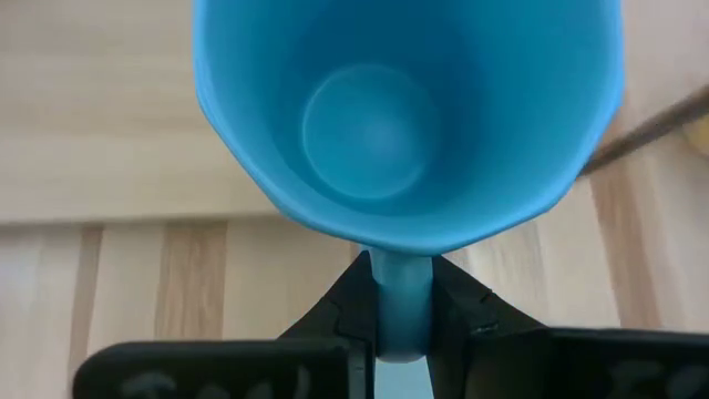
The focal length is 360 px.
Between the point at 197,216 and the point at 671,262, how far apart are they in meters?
0.32

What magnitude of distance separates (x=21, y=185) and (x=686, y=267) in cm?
43.5

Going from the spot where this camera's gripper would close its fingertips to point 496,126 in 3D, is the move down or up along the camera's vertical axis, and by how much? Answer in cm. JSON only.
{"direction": "up", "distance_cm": 4.2}

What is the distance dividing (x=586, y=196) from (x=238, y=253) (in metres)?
0.25

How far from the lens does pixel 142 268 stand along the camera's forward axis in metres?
0.25

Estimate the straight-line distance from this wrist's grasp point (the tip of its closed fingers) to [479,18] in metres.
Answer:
0.08

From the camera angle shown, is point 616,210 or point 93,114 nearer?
point 93,114

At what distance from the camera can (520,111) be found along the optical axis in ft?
0.35

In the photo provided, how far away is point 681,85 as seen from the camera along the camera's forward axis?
0.926ft

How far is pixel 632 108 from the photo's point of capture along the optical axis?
0.905 ft

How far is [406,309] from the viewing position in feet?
0.28

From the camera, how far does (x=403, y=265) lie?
0.08 m

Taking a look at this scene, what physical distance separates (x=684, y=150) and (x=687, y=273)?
3.65 inches

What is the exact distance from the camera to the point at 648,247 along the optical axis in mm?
248

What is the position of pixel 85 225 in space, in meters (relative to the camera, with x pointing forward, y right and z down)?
(0.254, -0.194, 0.017)

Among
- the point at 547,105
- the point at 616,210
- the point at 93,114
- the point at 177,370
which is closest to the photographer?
the point at 177,370

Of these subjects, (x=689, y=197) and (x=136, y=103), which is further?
(x=689, y=197)

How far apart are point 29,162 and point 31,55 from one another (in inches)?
3.07

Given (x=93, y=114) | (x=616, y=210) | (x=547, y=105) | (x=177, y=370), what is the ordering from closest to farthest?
(x=177, y=370)
(x=547, y=105)
(x=93, y=114)
(x=616, y=210)

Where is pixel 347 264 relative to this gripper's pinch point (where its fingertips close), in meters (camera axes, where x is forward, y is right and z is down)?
(0.136, -0.017, 0.024)

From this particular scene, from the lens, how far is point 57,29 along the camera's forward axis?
0.801ft

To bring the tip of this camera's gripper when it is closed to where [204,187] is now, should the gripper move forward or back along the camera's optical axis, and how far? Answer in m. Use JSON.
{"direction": "forward", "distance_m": 0.104}

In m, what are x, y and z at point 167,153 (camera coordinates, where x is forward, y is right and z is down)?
(0.218, -0.115, -0.029)

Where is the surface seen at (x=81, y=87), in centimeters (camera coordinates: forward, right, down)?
(23.2, -18.0, -7.5)

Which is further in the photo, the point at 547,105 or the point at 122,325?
the point at 122,325

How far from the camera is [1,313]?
0.788 ft

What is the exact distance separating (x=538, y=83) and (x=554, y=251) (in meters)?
0.18
